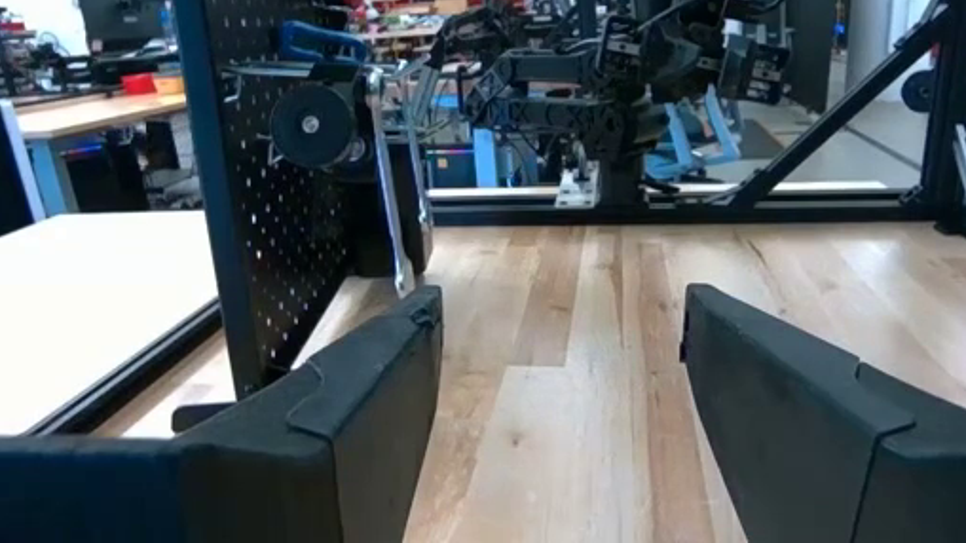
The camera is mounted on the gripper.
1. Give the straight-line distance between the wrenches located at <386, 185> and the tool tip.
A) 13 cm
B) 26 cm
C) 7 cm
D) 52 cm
B
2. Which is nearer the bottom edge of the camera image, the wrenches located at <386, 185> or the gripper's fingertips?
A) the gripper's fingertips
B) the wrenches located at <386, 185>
A
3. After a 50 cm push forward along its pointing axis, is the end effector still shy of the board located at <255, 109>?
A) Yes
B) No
B
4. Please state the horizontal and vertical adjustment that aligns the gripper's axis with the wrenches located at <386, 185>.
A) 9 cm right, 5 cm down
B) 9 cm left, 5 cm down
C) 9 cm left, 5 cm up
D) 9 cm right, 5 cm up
B
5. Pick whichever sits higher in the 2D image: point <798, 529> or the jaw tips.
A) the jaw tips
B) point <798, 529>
A
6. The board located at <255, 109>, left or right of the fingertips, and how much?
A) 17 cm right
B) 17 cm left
B
